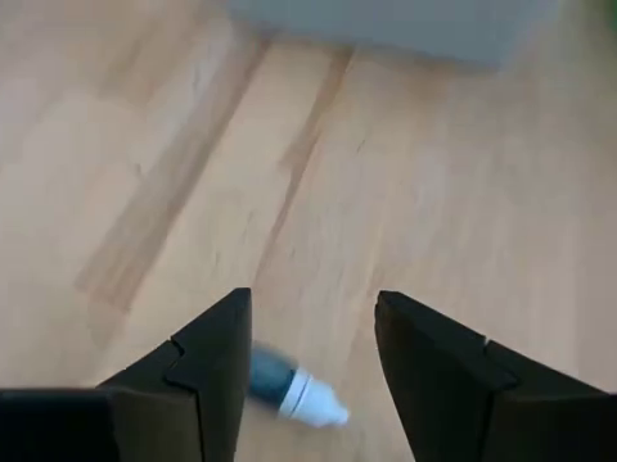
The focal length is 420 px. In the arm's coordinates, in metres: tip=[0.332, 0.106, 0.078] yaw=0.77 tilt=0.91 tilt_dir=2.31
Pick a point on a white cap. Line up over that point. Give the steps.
White cap: pixel (295, 388)
Going straight down, the gripper lands at: (294, 364)
Gap right in the image ~ -0.001 m
Gap up in the image ~ -0.009 m
Image right, in the arm's axes = (cos(yaw), sin(yaw)) = (cos(0.77), sin(0.77)) = (0.718, 0.696)
Image up, in the arm's axes = (-sin(yaw), cos(yaw)) = (-0.696, 0.718)
Move = gap right * image right + gap up * image up = -0.001 * (0.718, 0.696) + (-0.009) * (-0.696, 0.718) = (0.006, -0.007) m
Goal = tip + move = (0.332, 0.106) + (0.006, -0.007) = (0.338, 0.099) m
Length of the move = sqrt(0.006**2 + (-0.007)**2) = 0.009 m
Lined up already (within 0.02 m)? 0.009 < 0.02, so yes
